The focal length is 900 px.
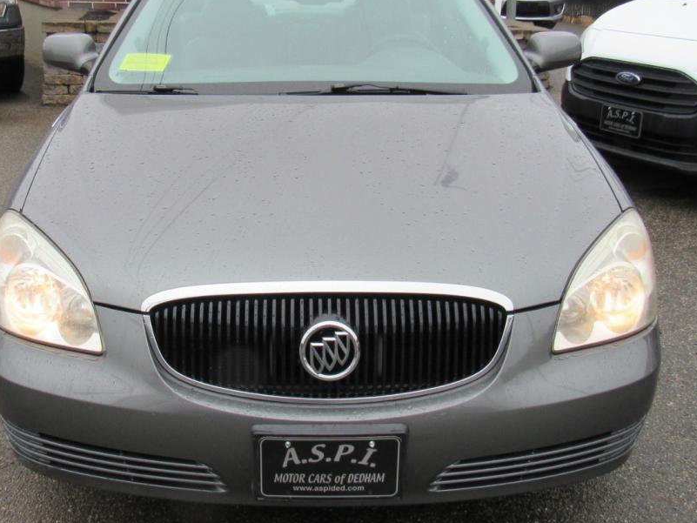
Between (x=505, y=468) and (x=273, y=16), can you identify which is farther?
(x=273, y=16)

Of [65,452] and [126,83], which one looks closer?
[65,452]

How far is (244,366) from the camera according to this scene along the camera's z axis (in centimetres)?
212

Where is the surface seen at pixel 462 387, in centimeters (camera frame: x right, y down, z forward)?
(27, 30, 215)

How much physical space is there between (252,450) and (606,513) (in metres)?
1.22

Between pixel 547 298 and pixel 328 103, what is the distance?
1186mm

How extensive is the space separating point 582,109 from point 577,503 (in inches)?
156

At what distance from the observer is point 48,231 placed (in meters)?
2.31

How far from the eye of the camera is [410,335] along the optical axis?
2.12m

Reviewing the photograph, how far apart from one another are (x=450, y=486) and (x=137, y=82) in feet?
6.21

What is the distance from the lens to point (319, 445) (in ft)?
6.79

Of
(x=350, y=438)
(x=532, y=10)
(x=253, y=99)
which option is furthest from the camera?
(x=532, y=10)

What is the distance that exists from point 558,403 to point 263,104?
1.45m

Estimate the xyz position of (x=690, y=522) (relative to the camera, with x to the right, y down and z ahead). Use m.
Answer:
(1.01, 0.77, 2.69)

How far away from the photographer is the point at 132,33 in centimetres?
351

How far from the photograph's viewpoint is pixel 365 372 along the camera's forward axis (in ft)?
6.99

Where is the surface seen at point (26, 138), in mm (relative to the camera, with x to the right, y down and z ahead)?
(-2644, -1007, 7235)

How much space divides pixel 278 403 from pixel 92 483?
534mm

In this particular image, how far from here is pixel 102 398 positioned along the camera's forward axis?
2.10 metres

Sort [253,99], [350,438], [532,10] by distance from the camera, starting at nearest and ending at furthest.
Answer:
[350,438], [253,99], [532,10]

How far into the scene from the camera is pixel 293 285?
6.86ft

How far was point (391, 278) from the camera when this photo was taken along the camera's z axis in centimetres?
213

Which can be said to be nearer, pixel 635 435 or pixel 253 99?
pixel 635 435
